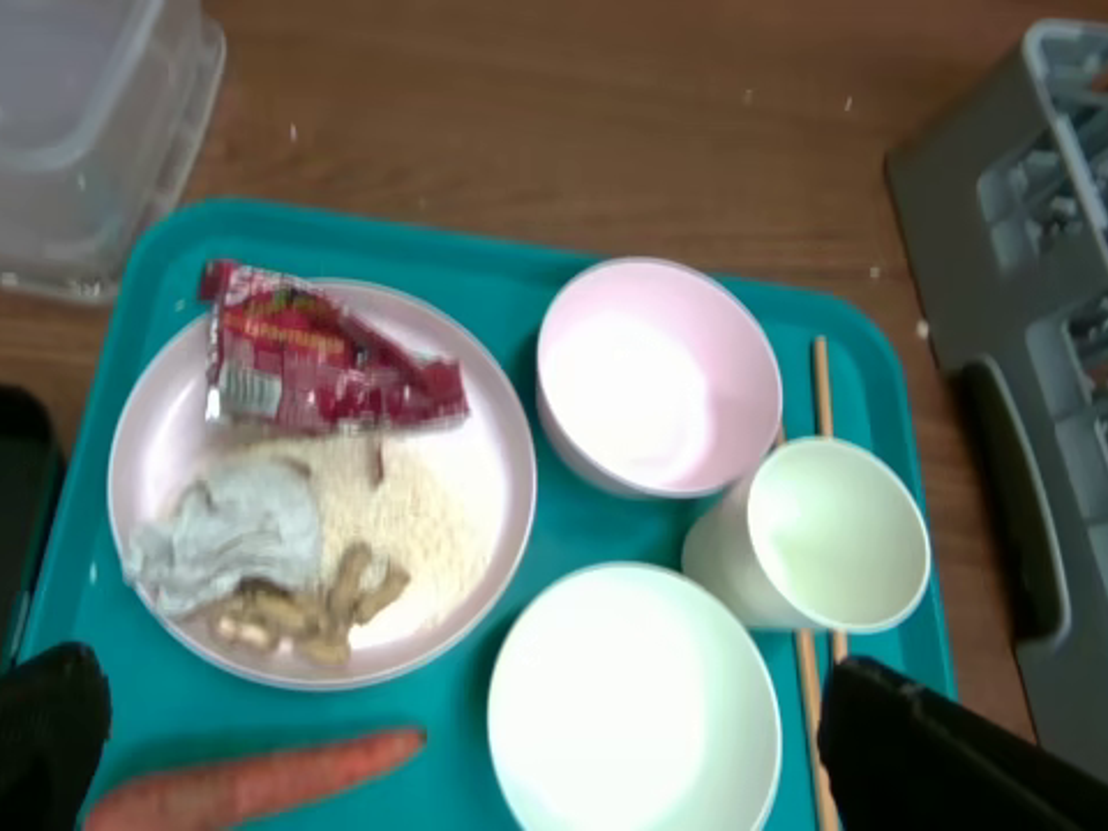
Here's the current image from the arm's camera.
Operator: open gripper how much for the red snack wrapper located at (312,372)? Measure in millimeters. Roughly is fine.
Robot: 59mm.
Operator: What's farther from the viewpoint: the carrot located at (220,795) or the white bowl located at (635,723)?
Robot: The white bowl.
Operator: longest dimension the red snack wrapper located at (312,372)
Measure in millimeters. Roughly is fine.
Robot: 109mm.
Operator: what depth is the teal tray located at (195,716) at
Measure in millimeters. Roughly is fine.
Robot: 303mm.
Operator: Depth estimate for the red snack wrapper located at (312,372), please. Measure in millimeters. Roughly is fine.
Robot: 347mm.
